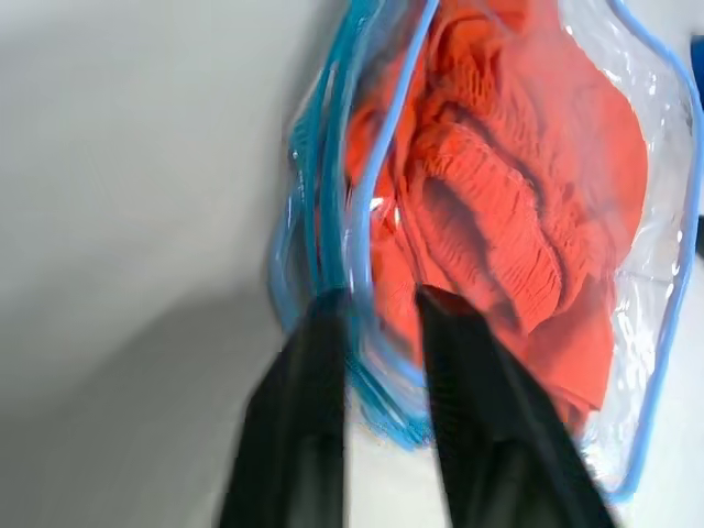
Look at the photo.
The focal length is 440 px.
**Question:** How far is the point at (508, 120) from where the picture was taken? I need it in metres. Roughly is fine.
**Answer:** About 0.14 metres.

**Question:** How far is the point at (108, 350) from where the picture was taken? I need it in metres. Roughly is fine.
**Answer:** About 0.10 metres.

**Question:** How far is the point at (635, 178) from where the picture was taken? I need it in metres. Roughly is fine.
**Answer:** About 0.19 metres.

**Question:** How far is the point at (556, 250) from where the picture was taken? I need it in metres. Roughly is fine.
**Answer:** About 0.15 metres.

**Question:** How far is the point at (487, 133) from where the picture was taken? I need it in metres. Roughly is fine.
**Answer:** About 0.13 metres.

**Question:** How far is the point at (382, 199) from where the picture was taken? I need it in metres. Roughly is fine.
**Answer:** About 0.11 metres.

